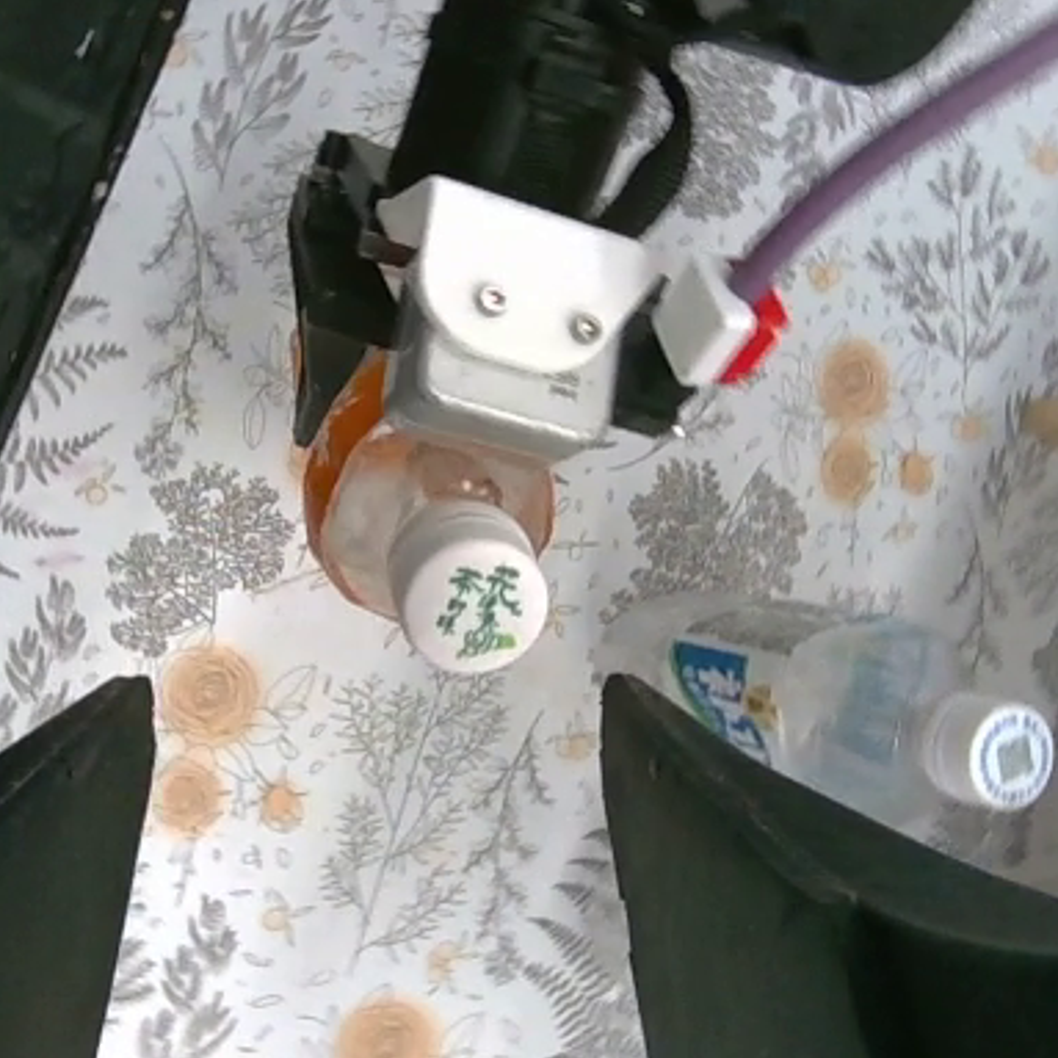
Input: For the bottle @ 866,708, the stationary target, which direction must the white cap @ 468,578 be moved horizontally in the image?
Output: Right
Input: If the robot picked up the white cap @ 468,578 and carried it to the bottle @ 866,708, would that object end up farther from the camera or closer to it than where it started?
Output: Farther
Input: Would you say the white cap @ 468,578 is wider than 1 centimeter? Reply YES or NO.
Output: YES
